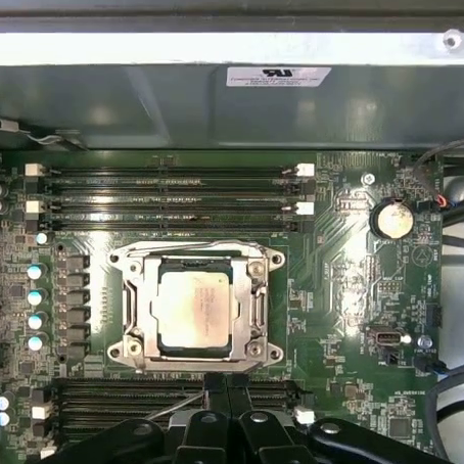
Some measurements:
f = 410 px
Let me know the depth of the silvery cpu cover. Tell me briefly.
I'd say 22.9cm.
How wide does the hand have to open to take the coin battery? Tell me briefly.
2.4cm or so.
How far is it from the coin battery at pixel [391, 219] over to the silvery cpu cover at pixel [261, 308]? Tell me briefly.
Just about 8.9cm.
